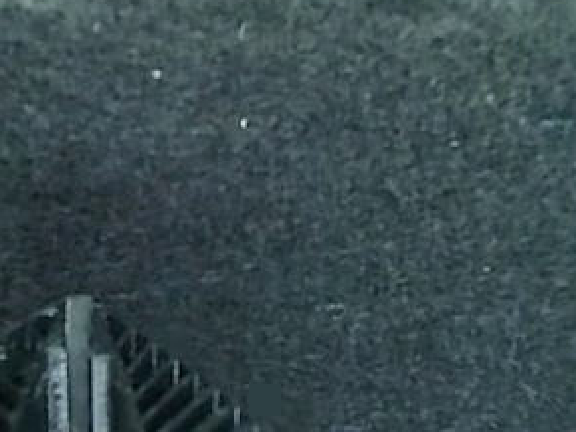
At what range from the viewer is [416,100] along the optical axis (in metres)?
0.130

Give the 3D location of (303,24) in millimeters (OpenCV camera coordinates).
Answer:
(2, -26, 123)

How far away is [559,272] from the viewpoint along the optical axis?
0.142 metres

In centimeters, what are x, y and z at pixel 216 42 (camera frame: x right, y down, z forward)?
(-1.0, -2.4, 12.2)

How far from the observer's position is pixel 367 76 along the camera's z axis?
0.417ft

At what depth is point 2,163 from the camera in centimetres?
12.4

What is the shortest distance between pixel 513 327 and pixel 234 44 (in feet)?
0.202

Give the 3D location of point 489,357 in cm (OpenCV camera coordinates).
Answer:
(3.1, 2.2, 14.5)

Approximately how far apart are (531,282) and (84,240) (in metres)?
0.067

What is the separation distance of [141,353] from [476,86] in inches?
2.34

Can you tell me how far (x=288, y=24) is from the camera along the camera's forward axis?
0.123m

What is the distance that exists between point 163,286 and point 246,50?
1.47 inches

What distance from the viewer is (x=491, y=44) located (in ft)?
0.422

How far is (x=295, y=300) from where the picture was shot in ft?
0.453

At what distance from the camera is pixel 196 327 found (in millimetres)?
137

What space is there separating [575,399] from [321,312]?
0.043 metres

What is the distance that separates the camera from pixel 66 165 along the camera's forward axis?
125 millimetres
